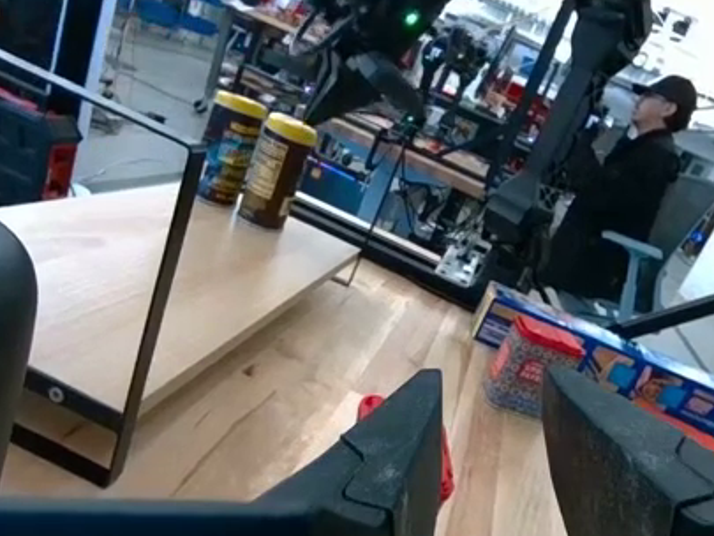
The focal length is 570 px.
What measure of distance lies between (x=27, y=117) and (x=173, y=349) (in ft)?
6.856

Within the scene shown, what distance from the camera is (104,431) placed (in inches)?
12.16

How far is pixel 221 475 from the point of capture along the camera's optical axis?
33.9cm

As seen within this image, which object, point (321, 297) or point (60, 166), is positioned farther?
point (60, 166)

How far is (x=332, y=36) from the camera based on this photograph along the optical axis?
50.9cm

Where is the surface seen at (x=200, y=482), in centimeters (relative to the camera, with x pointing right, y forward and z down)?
(-8.7, 33.0, 12.1)

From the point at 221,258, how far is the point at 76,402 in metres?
0.223

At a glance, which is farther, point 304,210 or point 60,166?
point 60,166

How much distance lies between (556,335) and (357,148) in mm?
1687

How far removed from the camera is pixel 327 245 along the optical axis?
638mm

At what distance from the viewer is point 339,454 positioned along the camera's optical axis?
0.230ft

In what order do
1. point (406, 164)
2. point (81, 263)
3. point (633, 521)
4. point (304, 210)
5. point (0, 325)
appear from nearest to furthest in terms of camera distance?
point (633, 521), point (0, 325), point (81, 263), point (304, 210), point (406, 164)

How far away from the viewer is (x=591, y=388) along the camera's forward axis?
0.286 feet

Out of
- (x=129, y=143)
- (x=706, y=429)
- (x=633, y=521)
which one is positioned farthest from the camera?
(x=129, y=143)

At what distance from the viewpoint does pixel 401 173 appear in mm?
2122

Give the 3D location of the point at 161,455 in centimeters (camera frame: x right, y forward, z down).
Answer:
(-11.1, 34.0, 10.8)

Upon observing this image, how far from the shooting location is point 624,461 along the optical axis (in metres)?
0.064

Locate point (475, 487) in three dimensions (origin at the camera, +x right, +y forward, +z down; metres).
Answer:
(0.087, 0.405, 0.161)

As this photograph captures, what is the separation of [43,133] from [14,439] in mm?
2066

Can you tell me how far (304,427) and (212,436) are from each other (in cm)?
6.6

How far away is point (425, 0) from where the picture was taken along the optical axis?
0.491 metres

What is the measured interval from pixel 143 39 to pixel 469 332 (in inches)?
147.28

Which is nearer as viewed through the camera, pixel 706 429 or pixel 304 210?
pixel 706 429
